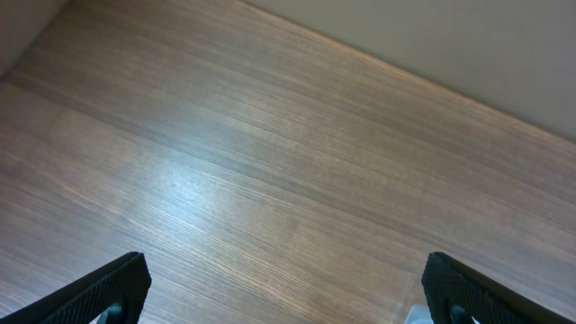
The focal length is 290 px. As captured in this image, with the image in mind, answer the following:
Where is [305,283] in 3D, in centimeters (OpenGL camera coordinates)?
(2.1, -15.0, -36.3)

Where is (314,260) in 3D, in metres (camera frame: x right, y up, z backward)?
(0.033, -0.124, -0.371)

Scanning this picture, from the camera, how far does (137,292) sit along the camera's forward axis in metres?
0.089

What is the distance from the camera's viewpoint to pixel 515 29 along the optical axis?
0.333 m

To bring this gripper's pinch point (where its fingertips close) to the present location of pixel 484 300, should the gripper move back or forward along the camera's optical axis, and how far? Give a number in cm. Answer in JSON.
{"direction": "back", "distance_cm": 2.8}

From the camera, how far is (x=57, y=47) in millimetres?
443

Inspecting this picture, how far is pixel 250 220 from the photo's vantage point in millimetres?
382

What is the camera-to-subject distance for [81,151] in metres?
0.397

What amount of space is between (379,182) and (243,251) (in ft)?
0.672

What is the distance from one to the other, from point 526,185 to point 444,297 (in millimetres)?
443

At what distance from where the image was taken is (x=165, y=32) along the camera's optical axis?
1.505 feet

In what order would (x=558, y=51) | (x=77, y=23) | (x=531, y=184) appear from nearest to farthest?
(x=558, y=51) < (x=531, y=184) < (x=77, y=23)

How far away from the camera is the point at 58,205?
375 millimetres

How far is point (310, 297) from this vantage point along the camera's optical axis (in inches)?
14.11

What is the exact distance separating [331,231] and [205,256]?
164 millimetres

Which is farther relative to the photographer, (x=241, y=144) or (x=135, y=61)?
(x=135, y=61)

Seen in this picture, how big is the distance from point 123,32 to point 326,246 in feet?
1.461

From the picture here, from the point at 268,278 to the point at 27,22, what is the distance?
1.655ft

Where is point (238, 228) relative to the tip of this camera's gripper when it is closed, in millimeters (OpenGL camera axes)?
(-63, -51, -283)

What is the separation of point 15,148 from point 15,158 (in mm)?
16

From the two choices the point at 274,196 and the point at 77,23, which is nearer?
the point at 274,196

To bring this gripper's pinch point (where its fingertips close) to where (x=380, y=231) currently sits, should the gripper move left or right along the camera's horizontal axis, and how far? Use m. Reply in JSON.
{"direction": "right", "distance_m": 0.122}

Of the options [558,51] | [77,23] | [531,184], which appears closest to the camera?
[558,51]

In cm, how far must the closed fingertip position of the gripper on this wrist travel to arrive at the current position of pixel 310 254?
29.1

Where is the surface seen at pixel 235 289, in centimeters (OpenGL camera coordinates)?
(-6.5, -15.5, -35.7)

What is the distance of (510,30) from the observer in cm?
33.6

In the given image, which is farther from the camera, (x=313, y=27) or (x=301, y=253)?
(x=313, y=27)
